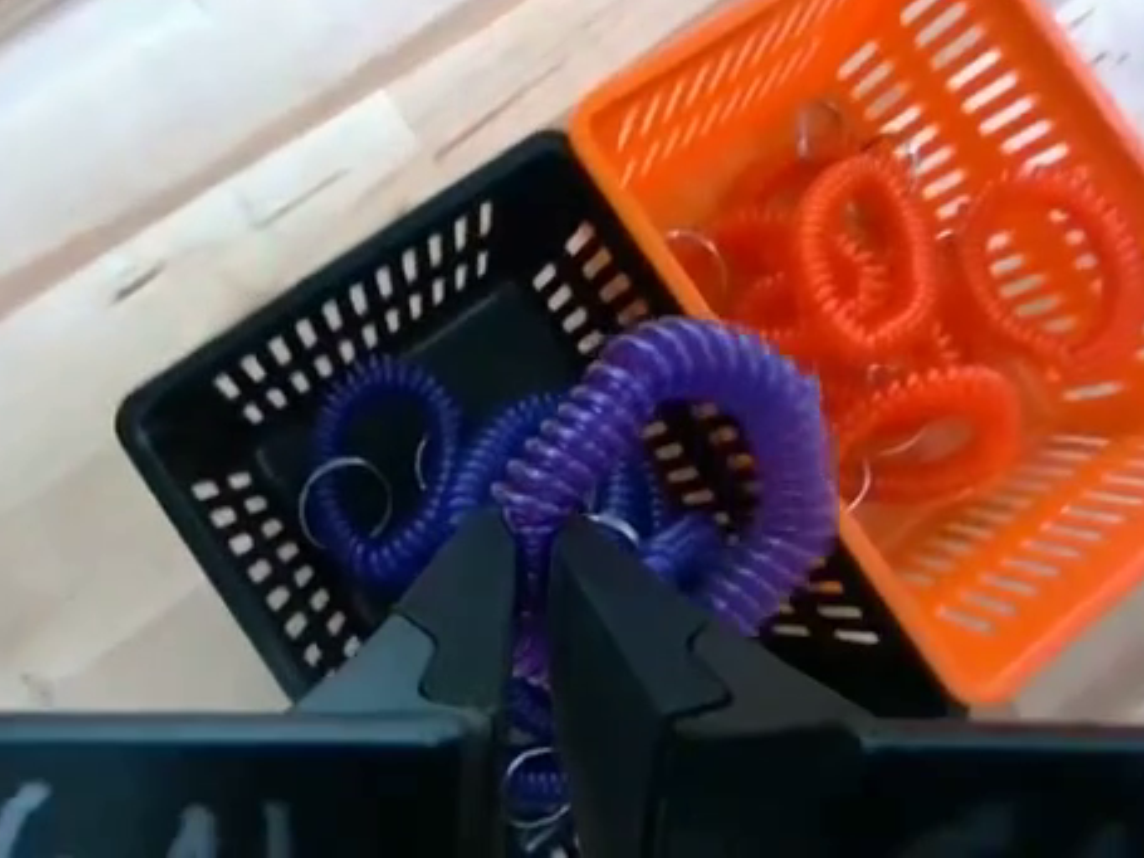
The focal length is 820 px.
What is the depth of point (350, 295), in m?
0.181
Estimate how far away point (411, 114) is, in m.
0.230
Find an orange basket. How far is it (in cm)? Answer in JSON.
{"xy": [901, 36], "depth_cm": 21.2}
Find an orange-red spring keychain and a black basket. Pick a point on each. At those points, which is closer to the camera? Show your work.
Orange-red spring keychain: pixel (1047, 189), depth ≈ 19.8 cm
Black basket: pixel (499, 280), depth ≈ 21.9 cm
Depths: 19.8 < 21.9
Answer: orange-red spring keychain
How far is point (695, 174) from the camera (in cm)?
22.9
